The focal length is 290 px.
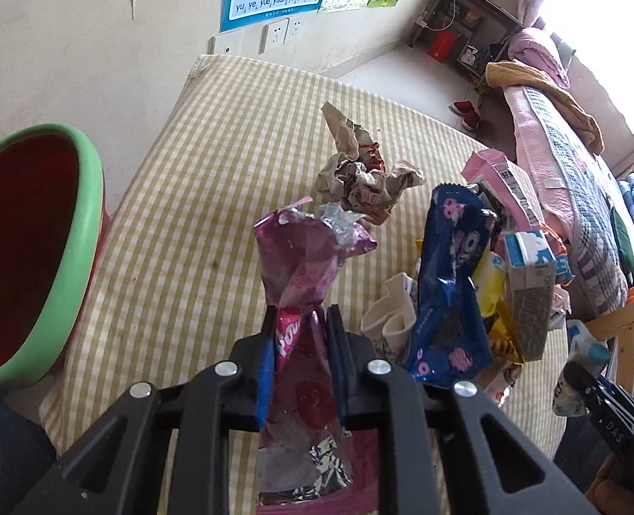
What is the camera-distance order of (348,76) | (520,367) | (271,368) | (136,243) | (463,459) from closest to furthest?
(463,459), (271,368), (136,243), (520,367), (348,76)

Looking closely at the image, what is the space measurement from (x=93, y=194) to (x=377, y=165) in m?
0.220

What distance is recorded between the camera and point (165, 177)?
0.202 metres

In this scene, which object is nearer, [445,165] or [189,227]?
[189,227]

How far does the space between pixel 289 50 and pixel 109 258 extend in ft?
2.608

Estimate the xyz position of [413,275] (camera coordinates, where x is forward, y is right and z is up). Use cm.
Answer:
(22.7, 8.0, -1.6)

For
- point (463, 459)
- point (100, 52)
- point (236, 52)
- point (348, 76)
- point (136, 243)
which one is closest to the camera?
point (463, 459)

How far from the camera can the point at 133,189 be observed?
7.41 inches

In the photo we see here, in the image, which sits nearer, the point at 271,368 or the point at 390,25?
the point at 271,368

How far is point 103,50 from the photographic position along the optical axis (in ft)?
0.778

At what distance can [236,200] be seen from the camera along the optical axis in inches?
8.37

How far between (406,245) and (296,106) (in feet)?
0.616

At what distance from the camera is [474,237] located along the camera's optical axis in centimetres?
15.8

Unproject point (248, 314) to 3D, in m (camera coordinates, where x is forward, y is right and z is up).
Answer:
(0.183, -0.045, -0.038)

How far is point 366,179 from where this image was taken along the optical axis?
0.194 m

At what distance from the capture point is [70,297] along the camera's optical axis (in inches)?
4.83

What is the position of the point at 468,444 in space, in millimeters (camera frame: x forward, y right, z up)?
(47, 34, -42)

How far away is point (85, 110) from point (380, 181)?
449 millimetres

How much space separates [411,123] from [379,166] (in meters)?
0.163

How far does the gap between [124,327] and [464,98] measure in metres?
2.081

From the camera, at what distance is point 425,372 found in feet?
0.486

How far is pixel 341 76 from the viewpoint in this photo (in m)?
1.135

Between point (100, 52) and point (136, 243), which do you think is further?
point (100, 52)
